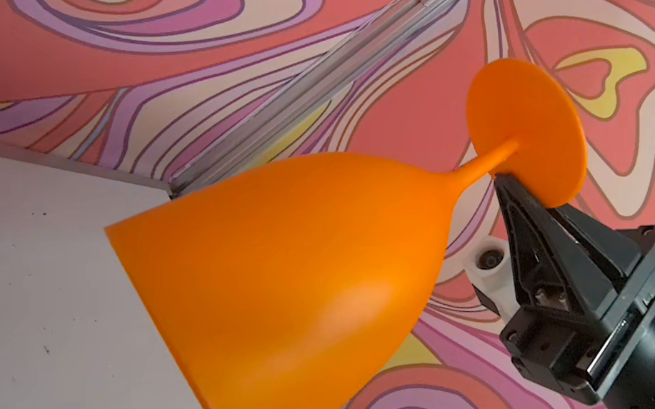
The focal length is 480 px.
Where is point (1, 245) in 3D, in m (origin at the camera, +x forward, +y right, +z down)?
(0.484, -0.247, 0.029)

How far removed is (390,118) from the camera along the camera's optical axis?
64.4 cm

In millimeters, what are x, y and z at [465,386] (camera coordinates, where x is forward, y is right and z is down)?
(547, 162, 200)

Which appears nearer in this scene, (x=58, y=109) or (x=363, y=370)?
(x=363, y=370)

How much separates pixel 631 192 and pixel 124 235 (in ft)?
1.688

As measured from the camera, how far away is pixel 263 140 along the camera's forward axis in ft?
2.374

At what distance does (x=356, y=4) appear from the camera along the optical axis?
61.8cm

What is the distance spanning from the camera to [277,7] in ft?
1.902

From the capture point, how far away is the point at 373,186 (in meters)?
0.163

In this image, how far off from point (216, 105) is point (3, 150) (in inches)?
8.10

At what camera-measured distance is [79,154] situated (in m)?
0.637

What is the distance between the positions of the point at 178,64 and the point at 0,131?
0.163m

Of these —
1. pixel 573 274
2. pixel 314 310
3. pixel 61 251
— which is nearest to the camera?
pixel 314 310

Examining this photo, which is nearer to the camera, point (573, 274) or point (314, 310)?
point (314, 310)

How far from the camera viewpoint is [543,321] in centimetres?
25.1

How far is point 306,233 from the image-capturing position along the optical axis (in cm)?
14.8

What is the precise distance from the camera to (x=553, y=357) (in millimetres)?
226

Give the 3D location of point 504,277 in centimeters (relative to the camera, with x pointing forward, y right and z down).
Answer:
(31.1, 12.1, 4.7)

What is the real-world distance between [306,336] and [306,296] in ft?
0.033

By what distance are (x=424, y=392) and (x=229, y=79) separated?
0.426 m

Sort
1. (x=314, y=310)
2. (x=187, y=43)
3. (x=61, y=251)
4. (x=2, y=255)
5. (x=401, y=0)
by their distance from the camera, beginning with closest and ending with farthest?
(x=314, y=310)
(x=2, y=255)
(x=61, y=251)
(x=187, y=43)
(x=401, y=0)

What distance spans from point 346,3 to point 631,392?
1.721ft

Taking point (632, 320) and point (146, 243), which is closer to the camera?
point (146, 243)
